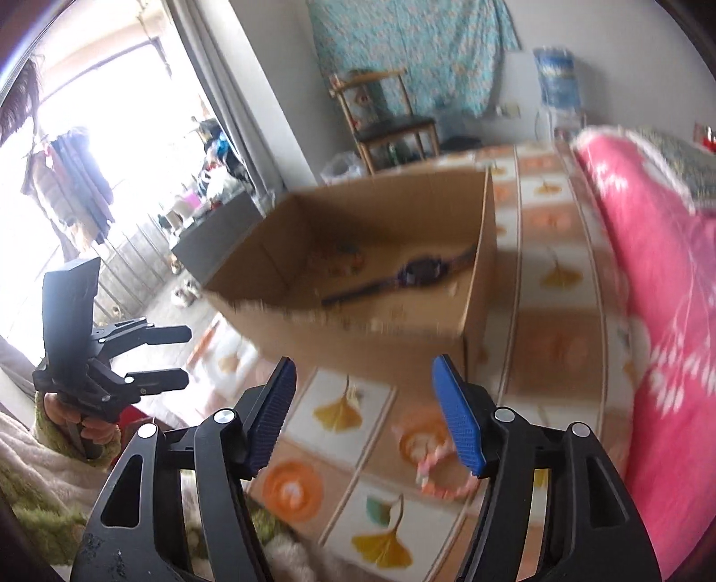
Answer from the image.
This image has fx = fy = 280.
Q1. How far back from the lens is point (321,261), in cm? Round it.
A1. It's roughly 43 centimeters from the lens.

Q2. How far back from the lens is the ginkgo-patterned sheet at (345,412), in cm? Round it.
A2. It's roughly 25 centimeters from the lens.

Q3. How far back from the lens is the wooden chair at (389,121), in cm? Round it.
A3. It's roughly 127 centimeters from the lens.

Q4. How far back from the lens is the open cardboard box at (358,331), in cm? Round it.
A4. It's roughly 17 centimeters from the lens.

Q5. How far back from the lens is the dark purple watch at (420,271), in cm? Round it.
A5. It's roughly 32 centimeters from the lens.

